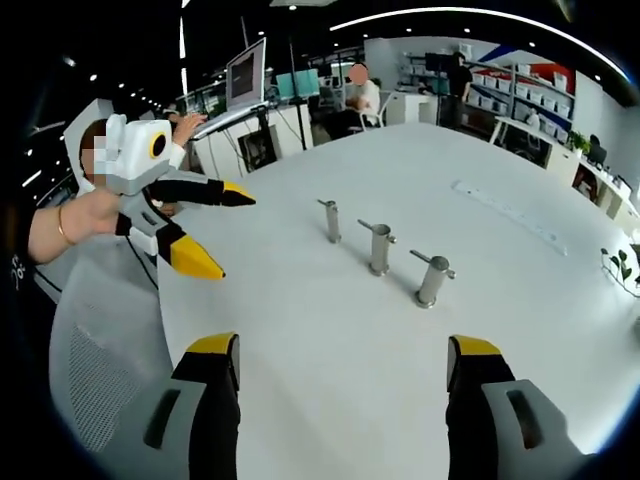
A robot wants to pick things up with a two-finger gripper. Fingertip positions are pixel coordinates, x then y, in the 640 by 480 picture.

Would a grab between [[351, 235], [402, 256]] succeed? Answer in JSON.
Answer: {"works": true}

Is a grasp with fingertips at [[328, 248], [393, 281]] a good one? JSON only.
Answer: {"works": false, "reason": "misses"}

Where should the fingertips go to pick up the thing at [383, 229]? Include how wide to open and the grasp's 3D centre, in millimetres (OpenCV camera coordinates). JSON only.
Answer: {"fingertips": [[349, 239], [401, 255]], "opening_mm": 64, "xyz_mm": [48, 2, 240]}

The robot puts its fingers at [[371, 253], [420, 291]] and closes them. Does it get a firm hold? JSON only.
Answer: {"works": false, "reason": "finger_hits_object"}

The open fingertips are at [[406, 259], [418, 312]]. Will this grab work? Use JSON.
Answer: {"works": false, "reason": "slips"}

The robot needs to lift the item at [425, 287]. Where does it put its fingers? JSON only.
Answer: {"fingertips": [[425, 260], [441, 307]]}

